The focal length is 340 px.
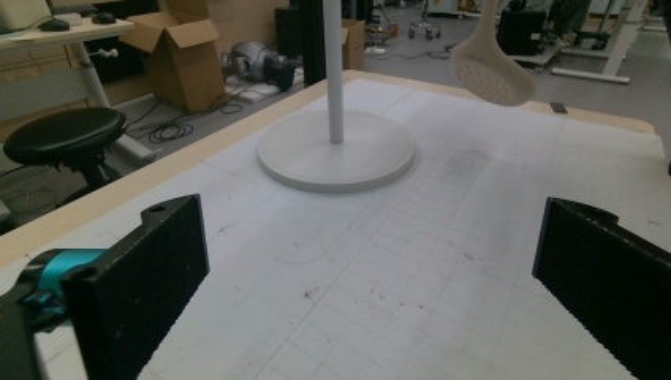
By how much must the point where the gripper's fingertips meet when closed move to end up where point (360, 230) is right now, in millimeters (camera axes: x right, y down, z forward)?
(14, 32, 224)

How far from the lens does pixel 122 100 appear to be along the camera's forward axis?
7.751 feet

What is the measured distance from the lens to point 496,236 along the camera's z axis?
328 mm

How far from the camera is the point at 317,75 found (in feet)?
5.607

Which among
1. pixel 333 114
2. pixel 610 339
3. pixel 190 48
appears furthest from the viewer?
pixel 190 48

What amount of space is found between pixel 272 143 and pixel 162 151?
1590mm

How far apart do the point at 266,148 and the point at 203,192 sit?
10.2 cm

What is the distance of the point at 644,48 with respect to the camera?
3372 mm

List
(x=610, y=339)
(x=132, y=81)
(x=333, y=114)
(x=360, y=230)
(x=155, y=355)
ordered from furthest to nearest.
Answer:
(x=132, y=81)
(x=333, y=114)
(x=360, y=230)
(x=155, y=355)
(x=610, y=339)

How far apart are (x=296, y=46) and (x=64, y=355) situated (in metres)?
3.056

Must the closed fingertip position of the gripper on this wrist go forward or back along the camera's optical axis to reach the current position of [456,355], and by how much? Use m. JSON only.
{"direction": "forward", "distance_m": 0.119}

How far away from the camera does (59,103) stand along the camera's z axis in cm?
167.9

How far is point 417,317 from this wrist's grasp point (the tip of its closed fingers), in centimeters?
17.7

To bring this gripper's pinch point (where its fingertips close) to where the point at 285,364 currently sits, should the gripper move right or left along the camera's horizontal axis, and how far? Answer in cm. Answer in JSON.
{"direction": "left", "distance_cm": 4.3}

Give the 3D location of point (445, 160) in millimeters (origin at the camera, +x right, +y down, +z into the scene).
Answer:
(142, -38, 444)

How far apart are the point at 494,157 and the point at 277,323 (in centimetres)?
34.9

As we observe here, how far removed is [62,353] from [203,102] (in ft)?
7.242

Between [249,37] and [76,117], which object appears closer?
[76,117]

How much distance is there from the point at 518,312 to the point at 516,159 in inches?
9.78

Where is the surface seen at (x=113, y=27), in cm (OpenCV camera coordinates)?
(-88.0, -64.2, 134.5)

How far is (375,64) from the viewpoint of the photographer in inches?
118.19

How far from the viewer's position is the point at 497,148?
0.472 metres

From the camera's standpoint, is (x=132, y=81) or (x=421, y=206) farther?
(x=132, y=81)

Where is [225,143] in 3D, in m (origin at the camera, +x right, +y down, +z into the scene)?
(-0.159, -0.067, 0.495)

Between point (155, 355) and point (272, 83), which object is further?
point (272, 83)

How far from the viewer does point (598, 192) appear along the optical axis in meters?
0.385

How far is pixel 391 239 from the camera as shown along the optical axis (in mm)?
326
